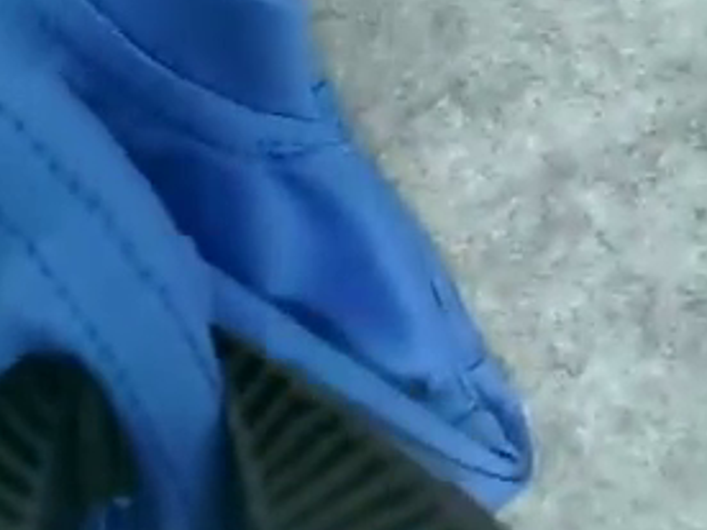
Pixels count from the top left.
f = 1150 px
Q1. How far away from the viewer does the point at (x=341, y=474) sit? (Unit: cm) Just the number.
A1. 10.6

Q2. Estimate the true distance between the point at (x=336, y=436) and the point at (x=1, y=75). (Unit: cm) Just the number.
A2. 5.1

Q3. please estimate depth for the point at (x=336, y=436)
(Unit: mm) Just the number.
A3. 111

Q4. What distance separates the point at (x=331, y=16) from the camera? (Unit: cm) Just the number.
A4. 20.2

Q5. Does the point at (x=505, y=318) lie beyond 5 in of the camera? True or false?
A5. True.

